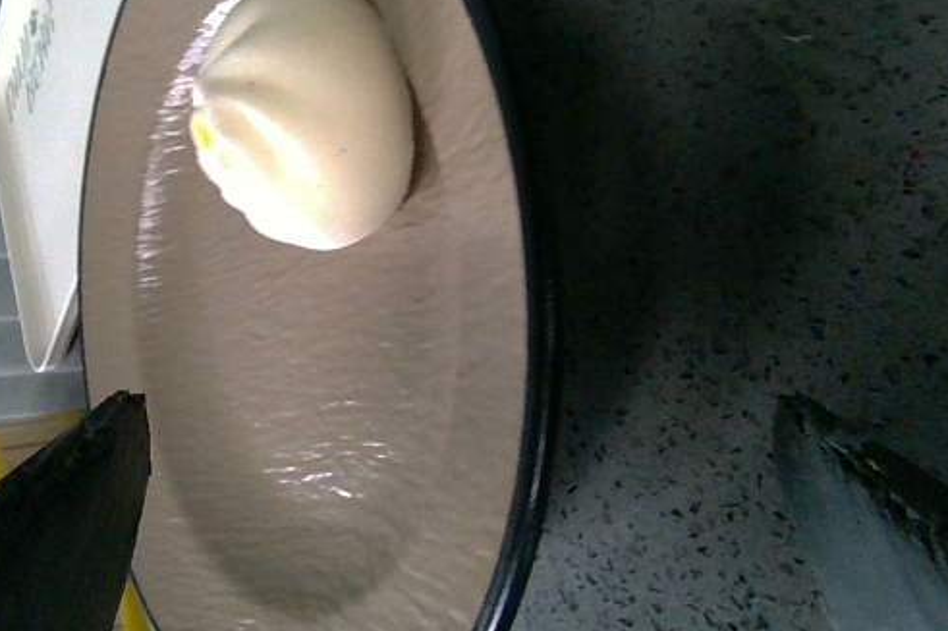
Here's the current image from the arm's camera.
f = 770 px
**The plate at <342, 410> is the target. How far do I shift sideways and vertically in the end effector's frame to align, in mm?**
Left 18 mm, down 69 mm.

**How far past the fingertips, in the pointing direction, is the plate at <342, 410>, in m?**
0.077 m.

